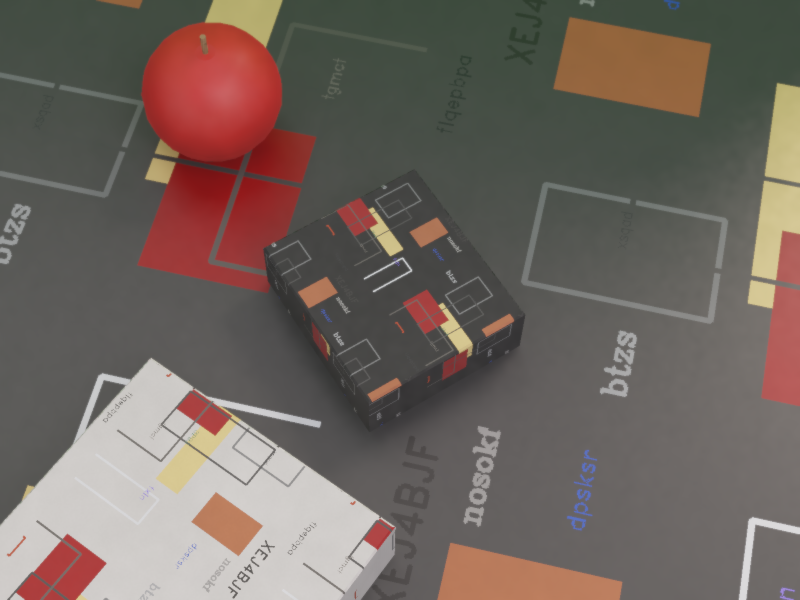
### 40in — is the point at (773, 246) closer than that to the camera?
yes

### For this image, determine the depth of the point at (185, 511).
20.7in

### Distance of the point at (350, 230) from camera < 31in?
yes

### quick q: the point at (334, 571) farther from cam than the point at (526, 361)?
no

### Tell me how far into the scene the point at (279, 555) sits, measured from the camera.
20.4in

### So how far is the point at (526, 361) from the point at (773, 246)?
4.9in

